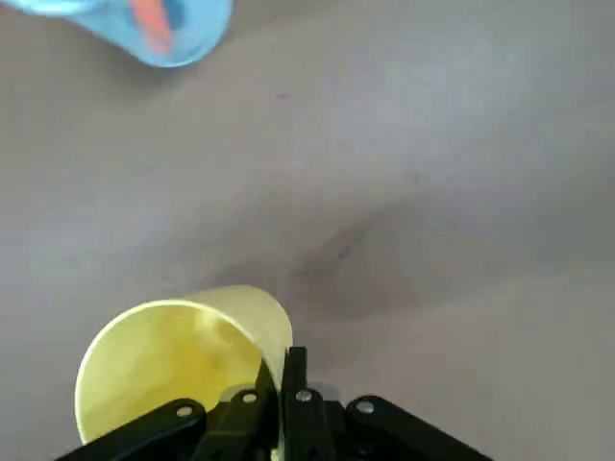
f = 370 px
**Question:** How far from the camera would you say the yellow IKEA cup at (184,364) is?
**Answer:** 18.6 cm

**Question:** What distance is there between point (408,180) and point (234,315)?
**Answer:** 15.3 cm

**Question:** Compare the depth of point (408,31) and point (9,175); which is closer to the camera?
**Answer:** point (408,31)

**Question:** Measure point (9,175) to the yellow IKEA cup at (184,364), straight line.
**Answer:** 21.5 cm

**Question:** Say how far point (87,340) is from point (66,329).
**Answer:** 1.9 cm

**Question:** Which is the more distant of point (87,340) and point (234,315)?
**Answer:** point (87,340)

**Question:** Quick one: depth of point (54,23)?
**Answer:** 25.0 cm

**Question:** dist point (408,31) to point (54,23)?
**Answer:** 23.5 cm

